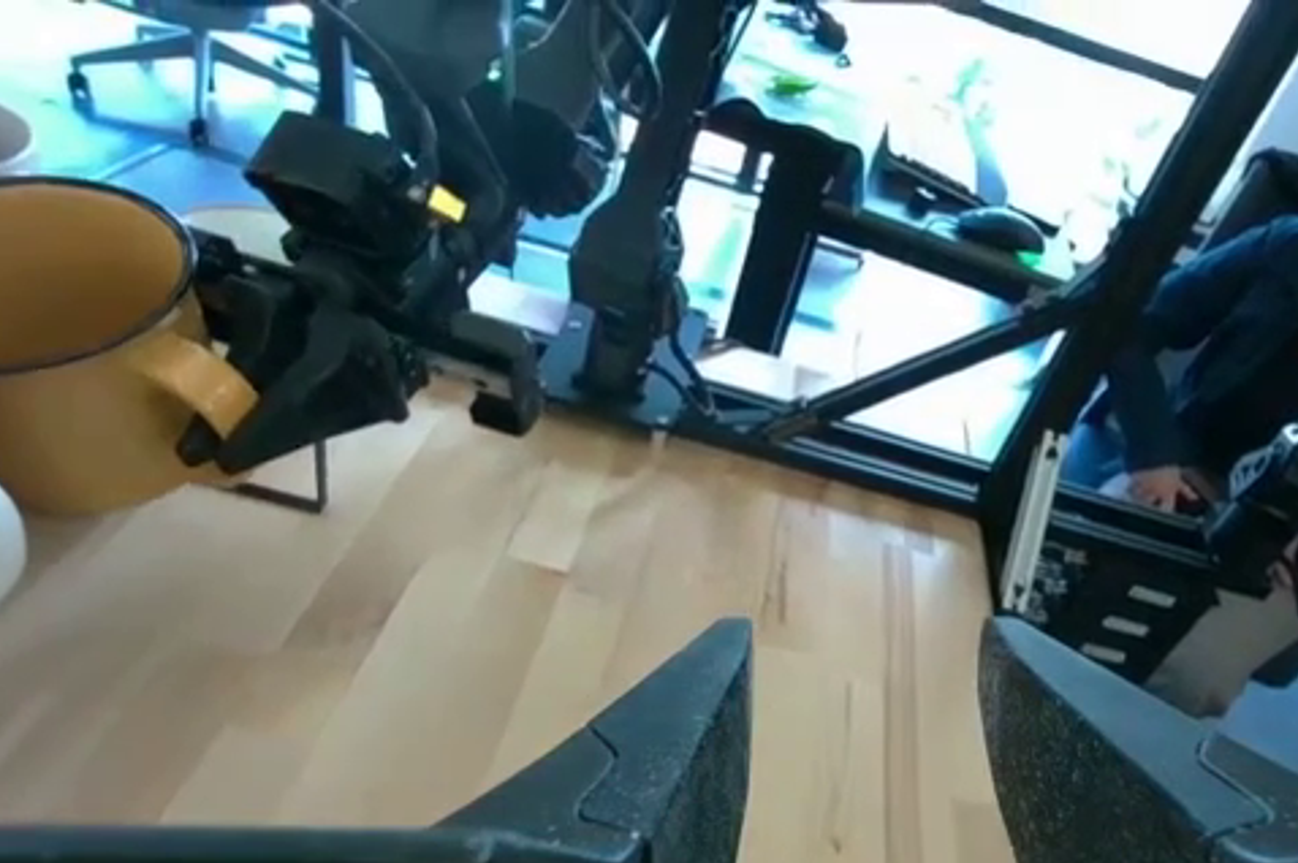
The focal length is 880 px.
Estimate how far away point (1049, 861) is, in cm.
8.4
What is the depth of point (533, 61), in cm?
42.3
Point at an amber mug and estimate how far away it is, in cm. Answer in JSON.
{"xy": [63, 365], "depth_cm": 30.7}
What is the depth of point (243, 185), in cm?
249.8
